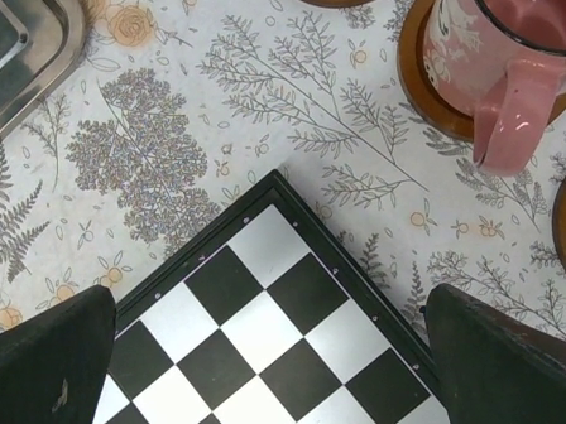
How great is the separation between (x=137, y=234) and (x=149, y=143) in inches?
2.36

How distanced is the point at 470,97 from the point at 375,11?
0.095 meters

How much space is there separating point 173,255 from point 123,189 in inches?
2.40

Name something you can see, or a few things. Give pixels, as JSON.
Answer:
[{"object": "pink patterned cup", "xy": [553, 33]}]

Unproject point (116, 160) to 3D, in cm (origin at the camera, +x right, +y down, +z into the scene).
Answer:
(-10.9, -3.3, 35.9)

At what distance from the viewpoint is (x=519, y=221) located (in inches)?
12.93

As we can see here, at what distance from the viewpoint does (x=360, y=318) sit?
1.031 ft

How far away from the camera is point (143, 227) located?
353 mm

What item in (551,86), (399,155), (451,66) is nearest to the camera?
(551,86)

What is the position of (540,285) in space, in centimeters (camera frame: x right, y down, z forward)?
(15.3, 4.4, 32.5)

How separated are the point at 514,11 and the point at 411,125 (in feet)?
0.287

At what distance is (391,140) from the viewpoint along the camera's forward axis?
0.340 metres

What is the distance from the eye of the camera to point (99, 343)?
0.437 ft

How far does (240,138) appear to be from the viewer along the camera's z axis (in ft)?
1.150

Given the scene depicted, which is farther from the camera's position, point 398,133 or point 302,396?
point 398,133

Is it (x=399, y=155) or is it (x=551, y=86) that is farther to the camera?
(x=399, y=155)

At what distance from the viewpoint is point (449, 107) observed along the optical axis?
32.7cm

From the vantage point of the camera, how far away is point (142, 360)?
1.072 feet
